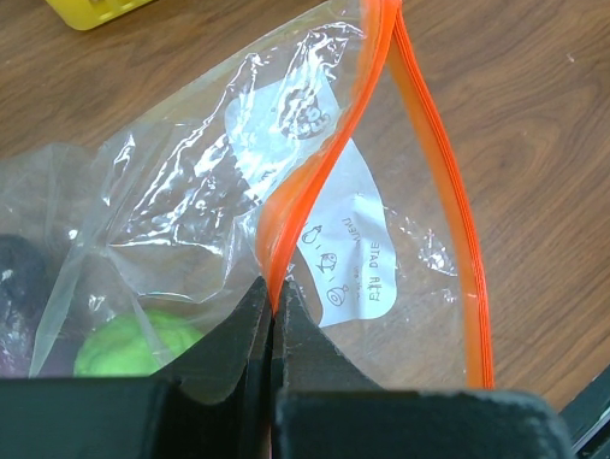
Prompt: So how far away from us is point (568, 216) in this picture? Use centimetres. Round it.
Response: Estimated at 36cm.

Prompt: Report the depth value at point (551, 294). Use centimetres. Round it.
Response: 35cm, roughly.

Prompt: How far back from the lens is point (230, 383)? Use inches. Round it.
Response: 3in.

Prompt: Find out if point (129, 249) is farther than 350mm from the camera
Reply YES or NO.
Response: NO

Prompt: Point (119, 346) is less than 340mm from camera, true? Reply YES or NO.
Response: YES

